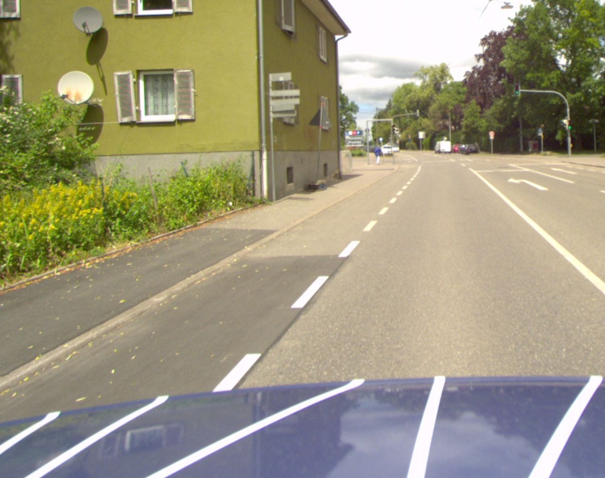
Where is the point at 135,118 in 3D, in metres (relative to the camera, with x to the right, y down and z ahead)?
(-4.03, -3.13, 13.19)

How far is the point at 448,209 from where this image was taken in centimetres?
1090

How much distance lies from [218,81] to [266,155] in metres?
2.20

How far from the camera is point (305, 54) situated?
1574 cm

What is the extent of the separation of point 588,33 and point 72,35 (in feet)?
135

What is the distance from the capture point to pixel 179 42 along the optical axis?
490 inches

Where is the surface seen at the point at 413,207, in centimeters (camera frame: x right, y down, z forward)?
(287, -73, 1182)

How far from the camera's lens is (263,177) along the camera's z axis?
1260 centimetres

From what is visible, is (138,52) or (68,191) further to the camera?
(138,52)

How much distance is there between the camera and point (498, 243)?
23.2ft

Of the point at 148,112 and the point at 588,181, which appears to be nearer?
the point at 148,112

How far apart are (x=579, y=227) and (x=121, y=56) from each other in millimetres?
11790

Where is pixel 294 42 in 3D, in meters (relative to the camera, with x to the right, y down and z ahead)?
(-0.27, -6.19, 14.67)

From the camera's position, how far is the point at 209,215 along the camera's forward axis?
35.3ft

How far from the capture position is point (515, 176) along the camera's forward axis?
62.7 feet

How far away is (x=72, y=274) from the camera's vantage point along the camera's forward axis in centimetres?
724

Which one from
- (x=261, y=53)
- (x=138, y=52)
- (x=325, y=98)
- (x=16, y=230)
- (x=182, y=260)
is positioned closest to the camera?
(x=16, y=230)

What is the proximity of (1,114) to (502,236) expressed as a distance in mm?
9529

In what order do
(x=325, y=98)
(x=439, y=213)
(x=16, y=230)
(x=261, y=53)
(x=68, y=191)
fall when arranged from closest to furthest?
(x=16, y=230) < (x=68, y=191) < (x=439, y=213) < (x=261, y=53) < (x=325, y=98)

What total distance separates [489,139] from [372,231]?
2450 inches

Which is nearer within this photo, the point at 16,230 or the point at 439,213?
the point at 16,230

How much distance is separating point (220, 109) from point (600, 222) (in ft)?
31.1

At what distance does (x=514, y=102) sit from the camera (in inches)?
1856
